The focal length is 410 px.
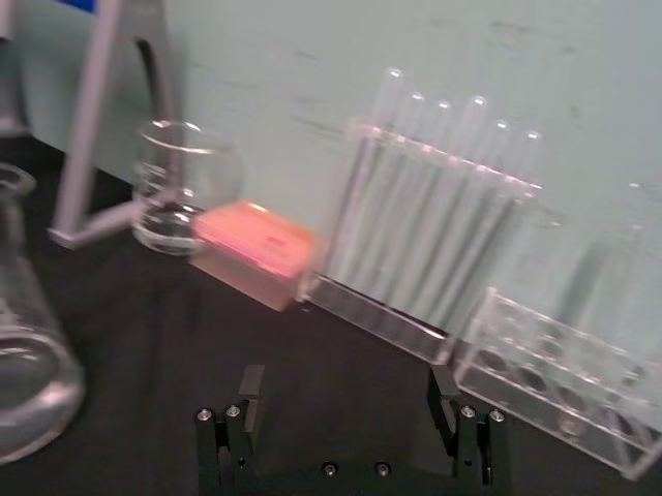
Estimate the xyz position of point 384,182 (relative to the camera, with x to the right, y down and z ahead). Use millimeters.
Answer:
(56, -66, 407)

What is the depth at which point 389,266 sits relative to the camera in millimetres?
436

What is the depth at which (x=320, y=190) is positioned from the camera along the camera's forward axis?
440 millimetres

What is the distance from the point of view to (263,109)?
43.4cm

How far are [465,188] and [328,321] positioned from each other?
0.594 ft

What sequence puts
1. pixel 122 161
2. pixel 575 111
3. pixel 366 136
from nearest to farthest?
pixel 575 111, pixel 366 136, pixel 122 161

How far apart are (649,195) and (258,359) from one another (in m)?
0.342

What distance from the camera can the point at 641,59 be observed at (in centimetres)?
29.8

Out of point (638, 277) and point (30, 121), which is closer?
point (638, 277)

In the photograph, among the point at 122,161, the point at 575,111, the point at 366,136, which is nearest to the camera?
the point at 575,111

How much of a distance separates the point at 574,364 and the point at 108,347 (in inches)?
15.93

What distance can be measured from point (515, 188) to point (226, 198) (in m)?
0.319

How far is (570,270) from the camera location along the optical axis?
1.208ft

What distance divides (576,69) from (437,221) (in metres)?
0.166

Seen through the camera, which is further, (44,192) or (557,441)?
(44,192)

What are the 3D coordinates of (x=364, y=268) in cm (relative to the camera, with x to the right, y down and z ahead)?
(4.0, 2.2, 44.8)

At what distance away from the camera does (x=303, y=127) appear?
16.69 inches

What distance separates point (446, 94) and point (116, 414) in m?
0.356

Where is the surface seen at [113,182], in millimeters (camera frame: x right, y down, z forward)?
(-283, -87, 532)

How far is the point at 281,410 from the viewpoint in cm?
29.4

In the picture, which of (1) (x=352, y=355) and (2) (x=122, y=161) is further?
(2) (x=122, y=161)

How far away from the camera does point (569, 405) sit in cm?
36.0

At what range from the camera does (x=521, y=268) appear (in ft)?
1.263
